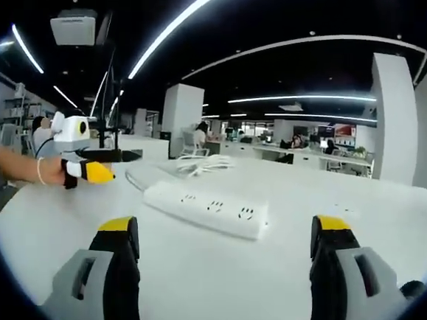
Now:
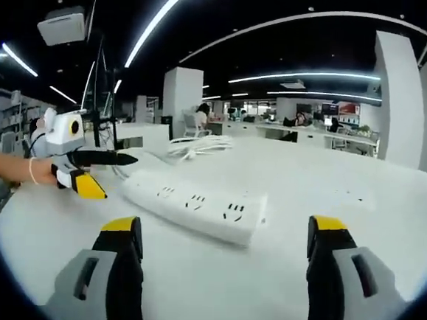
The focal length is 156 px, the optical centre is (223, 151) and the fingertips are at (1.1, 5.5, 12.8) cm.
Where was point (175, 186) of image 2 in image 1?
[194, 195]
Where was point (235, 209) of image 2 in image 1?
[247, 211]
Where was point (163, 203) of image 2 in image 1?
[183, 208]
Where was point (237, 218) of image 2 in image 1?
[249, 218]
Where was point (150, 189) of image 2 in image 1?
[171, 197]
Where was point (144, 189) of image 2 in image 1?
[165, 196]
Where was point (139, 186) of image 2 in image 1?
[160, 194]
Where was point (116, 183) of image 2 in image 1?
[134, 192]
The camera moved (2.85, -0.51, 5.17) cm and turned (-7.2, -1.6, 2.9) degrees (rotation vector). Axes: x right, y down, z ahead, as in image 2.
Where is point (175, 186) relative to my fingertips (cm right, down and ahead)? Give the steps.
Same point in image 1: (194, 195)
Lens distortion: too large to triangulate
Estimated depth ≈ 19.8 cm
Right of the camera ≈ -6.5 cm
Down from the camera ≈ 4.7 cm
From the fingertips = (right, down, depth) − fingertips = (-6.5, 4.7, 19.8) − (1.1, 5.5, 12.8) = (-7.6, -0.8, 7.0) cm
Between the fingers? no
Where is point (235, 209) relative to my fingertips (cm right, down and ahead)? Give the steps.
Same point in image 1: (247, 211)
Lens distortion: too large to triangulate
Estimated depth ≈ 15.2 cm
Right of the camera ≈ 1.2 cm
Down from the camera ≈ 5.9 cm
From the fingertips = (right, down, depth) − fingertips = (1.2, 5.9, 15.2) − (1.1, 5.5, 12.8) = (0.1, 0.4, 2.4) cm
Between the fingers? no
